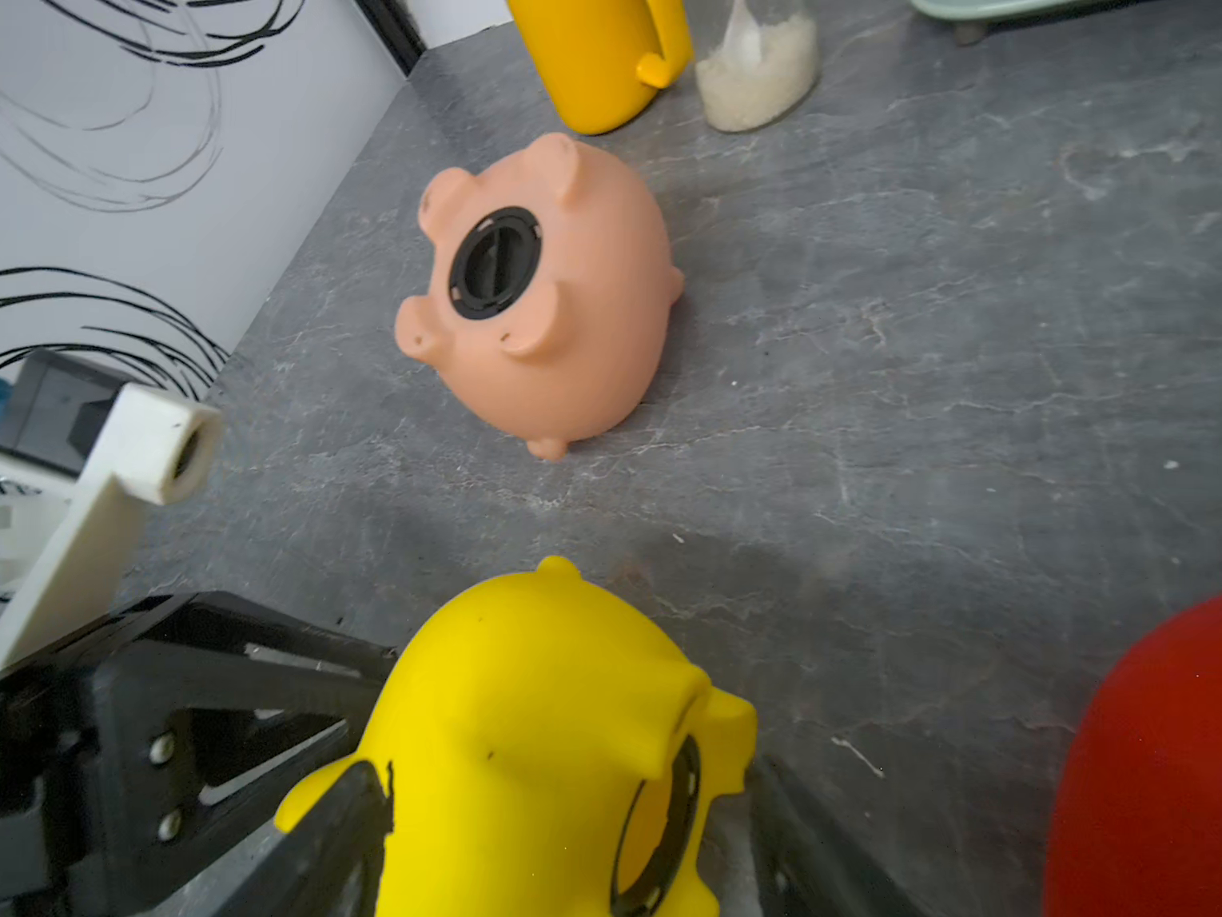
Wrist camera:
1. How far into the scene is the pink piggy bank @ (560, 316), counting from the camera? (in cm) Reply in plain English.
The pink piggy bank @ (560, 316) is at a depth of 17.7 cm.
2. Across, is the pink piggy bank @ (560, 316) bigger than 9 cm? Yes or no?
Yes.
